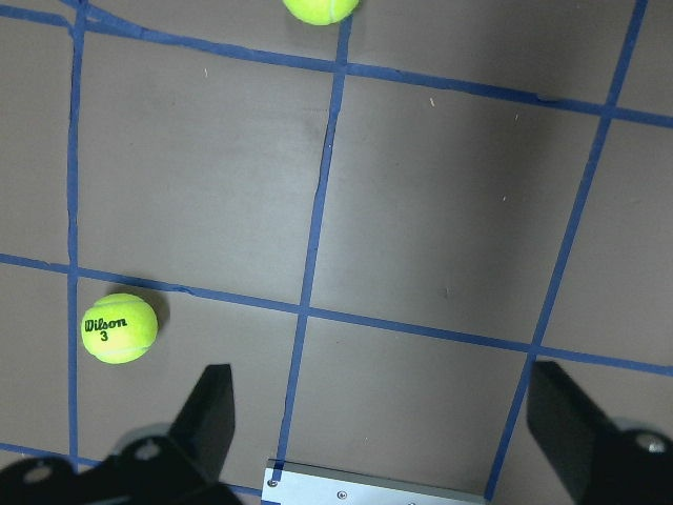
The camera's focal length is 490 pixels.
Of point <325, 85> and point <159, 449>, the one with the larger depth is point <325, 85>.
The distance between the lens and point <639, 142> is 44 cm.
The camera sees point <125, 189> at a depth of 47 cm.
In camera coordinates, point <52, 52> has a depth of 44 cm.
The distance between the lens and point <473, 146> is 45 cm.
